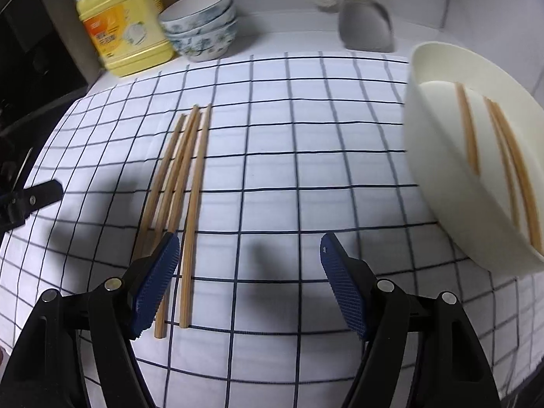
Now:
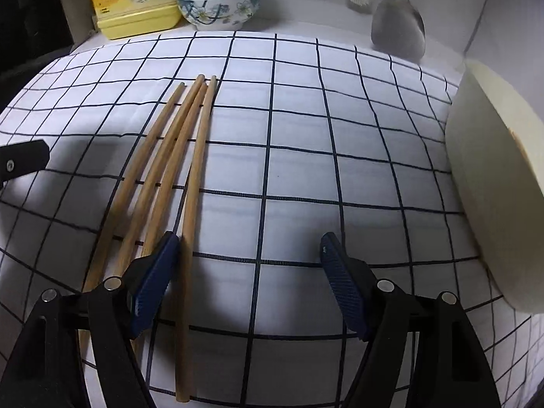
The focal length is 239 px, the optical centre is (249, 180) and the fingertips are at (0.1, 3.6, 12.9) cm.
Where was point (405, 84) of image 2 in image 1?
[369, 76]
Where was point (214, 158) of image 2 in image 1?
[210, 168]
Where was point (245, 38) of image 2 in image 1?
[227, 65]
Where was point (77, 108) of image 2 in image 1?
[106, 143]
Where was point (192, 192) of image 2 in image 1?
[195, 195]
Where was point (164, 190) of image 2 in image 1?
[177, 197]
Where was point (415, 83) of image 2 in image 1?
[379, 72]
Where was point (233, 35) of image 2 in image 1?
[217, 63]
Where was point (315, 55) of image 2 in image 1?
[285, 69]
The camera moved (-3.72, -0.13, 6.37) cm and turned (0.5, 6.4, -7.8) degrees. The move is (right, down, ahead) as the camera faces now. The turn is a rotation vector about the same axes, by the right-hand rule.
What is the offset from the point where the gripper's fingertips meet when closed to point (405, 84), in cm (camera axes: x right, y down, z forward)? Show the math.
Match in image 1: (369, 76)
Lens distortion: too large to triangulate
Estimated depth ≈ 21.8 cm
Right of the camera ≈ 18.1 cm
Down from the camera ≈ -11.3 cm
From the fingertips = (right, down, depth) − fingertips = (18.1, -11.3, 21.8) − (0.1, 3.6, 12.9) = (18.0, -14.9, 8.9) cm
Between the fingers? no
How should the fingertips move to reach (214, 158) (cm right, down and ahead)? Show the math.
Match in image 1: (210, 168)
Lens distortion: small
With the camera's turn undone = (210, 168) rotated by (-0.5, -6.4, 7.8) degrees = (184, 163)
Shift in x = 184 − 214 = -30 px
Pixels from centre = 184 − 249 = -65 px
Depth = (focal length × move right − pixels from centre × move ahead) / shift = (239 × (-3.72) − (-65) × 6.37) / (-30) = (-889.08 − (-414.05)) / (-30) = -475.03 / (-30) = 15.8 cm
Right of the camera = (x − centre x) × depth / focal length = (214 − 249) × 15.8 / 239 = -2.3 cm
Down from the camera = (y − centre y) × depth / focal length = (158 − 180) × 15.8 / 239 = -1.5 cm
From the fingertips = (right, down, depth) − fingertips = (-2.3, -1.5, 15.8) − (0.1, 3.6, 12.9) = (-2.4, -5.1, 2.9) cm
Between the fingers? no
